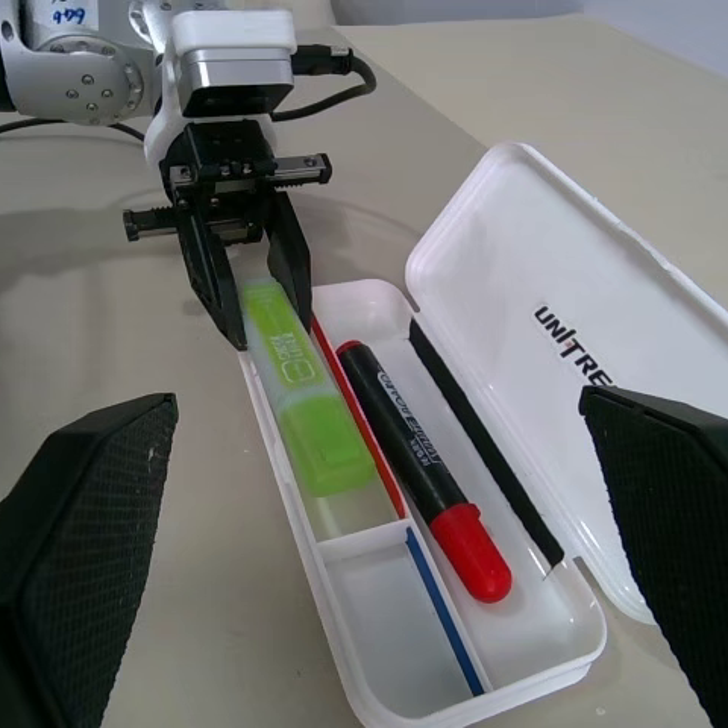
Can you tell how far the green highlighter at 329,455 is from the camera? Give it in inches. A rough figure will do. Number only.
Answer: 9
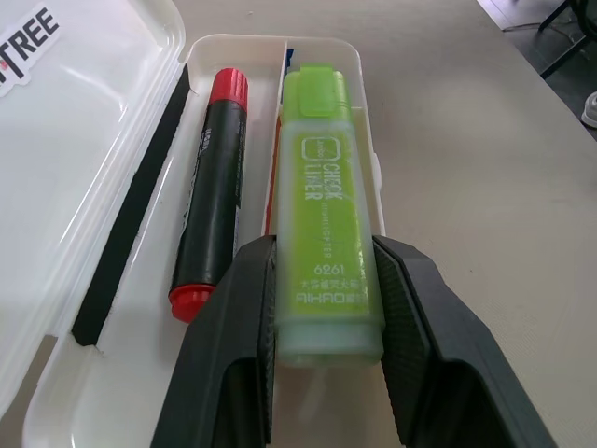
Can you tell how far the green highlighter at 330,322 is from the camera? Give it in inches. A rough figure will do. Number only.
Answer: 3
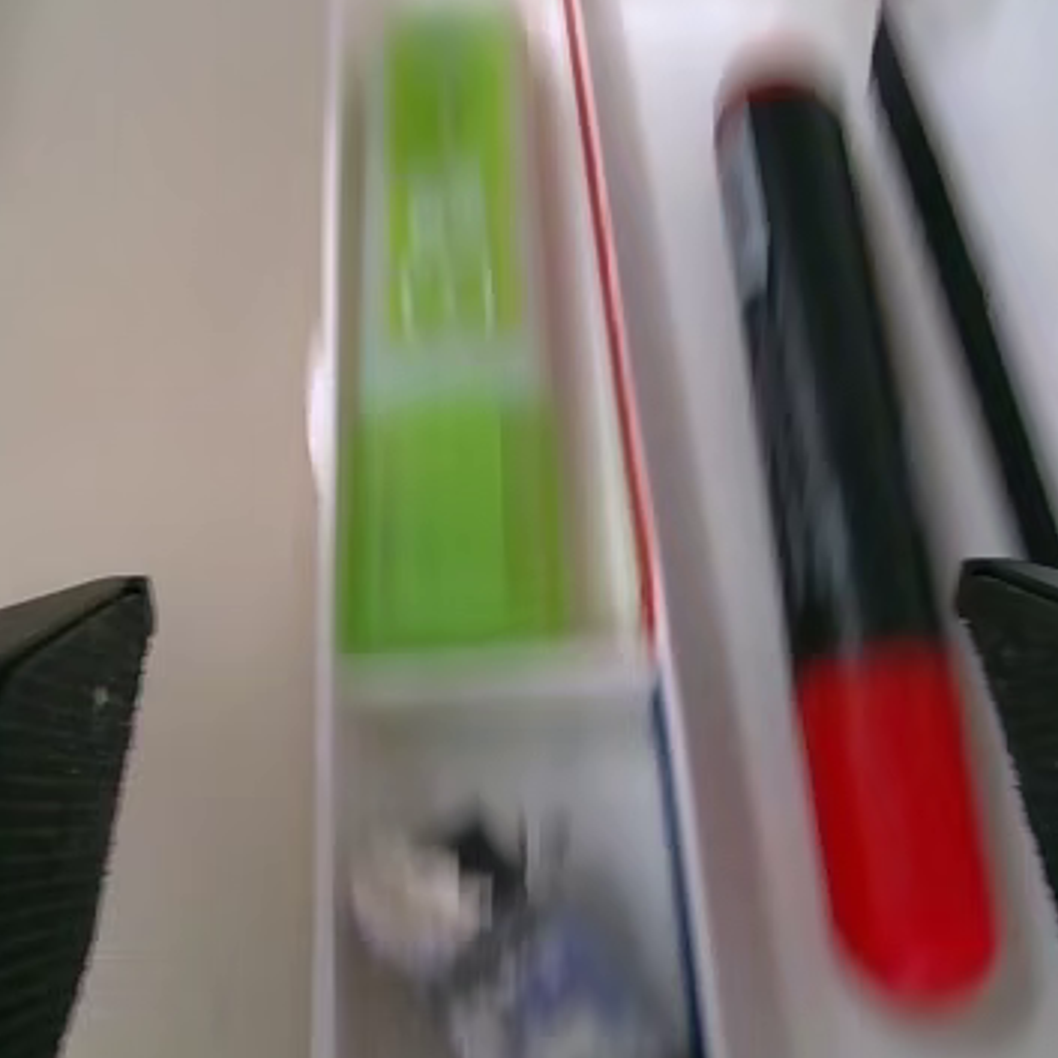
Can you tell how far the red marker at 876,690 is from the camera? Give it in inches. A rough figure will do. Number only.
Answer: 5
